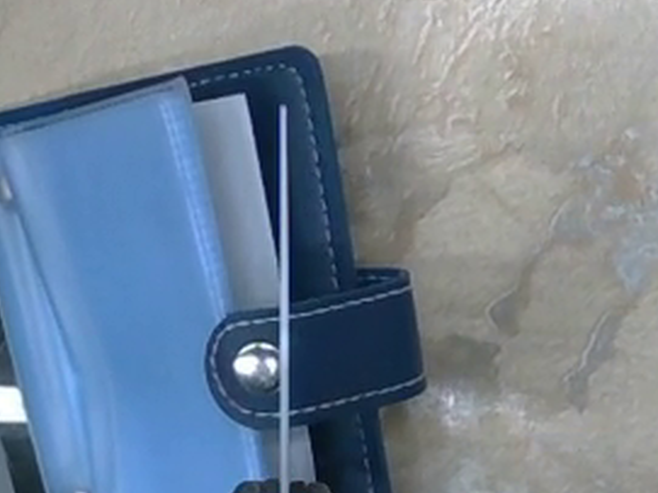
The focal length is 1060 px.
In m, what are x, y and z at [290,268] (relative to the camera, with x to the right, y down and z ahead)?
(-0.007, 0.004, 0.191)

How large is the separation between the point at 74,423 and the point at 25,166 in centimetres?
5.6

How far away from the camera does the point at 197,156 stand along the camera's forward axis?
186mm

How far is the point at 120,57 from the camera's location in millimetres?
221

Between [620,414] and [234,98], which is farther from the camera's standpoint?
[620,414]

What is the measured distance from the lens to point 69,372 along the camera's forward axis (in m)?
0.224

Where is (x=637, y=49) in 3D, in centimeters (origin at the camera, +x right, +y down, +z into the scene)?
(5.7, -3.6, 20.0)

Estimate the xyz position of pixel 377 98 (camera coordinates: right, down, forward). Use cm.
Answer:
(0.9, -2.9, 21.1)

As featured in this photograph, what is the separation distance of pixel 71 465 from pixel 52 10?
0.319 feet

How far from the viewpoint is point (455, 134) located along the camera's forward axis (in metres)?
0.210

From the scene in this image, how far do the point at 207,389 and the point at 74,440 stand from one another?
5.2 centimetres

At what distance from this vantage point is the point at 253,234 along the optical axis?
186mm

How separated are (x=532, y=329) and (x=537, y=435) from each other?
2.3 centimetres

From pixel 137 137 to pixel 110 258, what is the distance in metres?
0.026

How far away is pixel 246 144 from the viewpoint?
0.185 m

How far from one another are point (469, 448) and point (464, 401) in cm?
1.0

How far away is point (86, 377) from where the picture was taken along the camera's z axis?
22.1 cm

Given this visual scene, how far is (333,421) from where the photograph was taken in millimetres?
193

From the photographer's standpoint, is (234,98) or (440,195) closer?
(234,98)

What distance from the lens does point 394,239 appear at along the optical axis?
0.707 ft
